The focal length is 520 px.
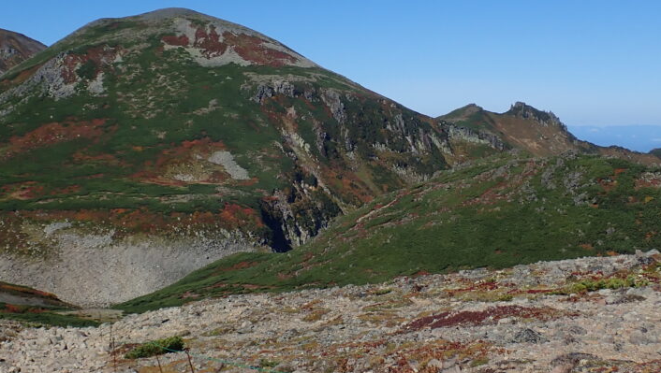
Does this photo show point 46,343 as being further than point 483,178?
No

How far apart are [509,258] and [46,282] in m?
65.6

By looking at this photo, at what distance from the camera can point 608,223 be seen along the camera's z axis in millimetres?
49552

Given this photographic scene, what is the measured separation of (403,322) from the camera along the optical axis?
1143 inches

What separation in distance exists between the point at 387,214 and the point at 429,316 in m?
36.5

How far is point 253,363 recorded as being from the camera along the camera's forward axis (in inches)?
964

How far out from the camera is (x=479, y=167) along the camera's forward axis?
228ft

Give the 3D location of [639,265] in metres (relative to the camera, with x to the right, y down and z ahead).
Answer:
(20.17, 5.12, 36.20)

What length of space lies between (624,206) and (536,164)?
11.3 metres

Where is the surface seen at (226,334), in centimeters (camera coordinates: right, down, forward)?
(-677, 952, 3315)

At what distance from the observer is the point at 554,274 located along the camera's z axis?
37.7 meters

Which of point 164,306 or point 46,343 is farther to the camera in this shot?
point 164,306

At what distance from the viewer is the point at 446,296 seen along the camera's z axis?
35379mm

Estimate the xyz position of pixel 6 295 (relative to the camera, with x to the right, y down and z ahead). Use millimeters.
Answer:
(-41290, 14011, 62777)

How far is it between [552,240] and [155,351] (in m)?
36.9

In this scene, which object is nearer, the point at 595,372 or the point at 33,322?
the point at 595,372

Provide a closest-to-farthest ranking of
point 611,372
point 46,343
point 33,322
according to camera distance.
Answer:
point 611,372 < point 46,343 < point 33,322

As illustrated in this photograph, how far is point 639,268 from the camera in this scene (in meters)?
35.1

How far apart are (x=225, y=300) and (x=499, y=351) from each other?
31.6 meters

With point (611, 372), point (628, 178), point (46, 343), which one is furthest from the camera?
point (628, 178)

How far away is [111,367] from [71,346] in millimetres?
7841

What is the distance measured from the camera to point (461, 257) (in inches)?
2013

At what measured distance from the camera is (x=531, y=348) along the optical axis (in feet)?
65.0
